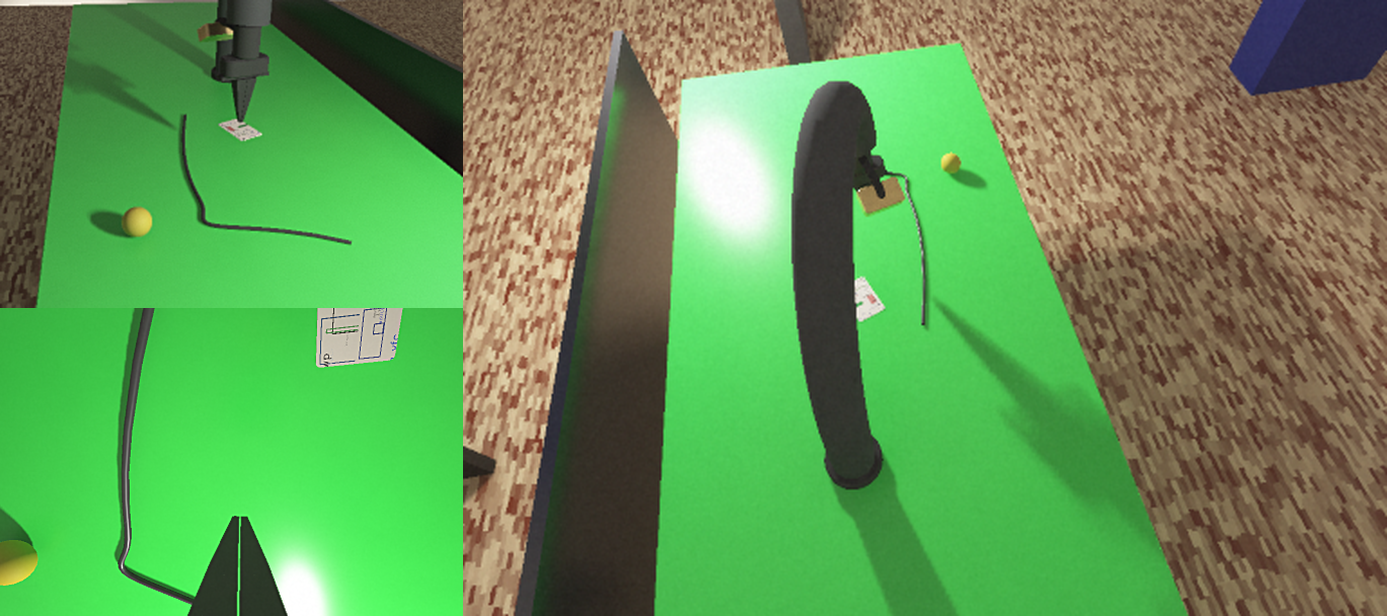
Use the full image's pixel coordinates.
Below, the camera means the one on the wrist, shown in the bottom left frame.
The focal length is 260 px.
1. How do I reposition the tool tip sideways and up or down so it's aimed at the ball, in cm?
Correction is 21.5cm to the left and 8.9cm down.
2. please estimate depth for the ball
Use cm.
24.1cm or so.
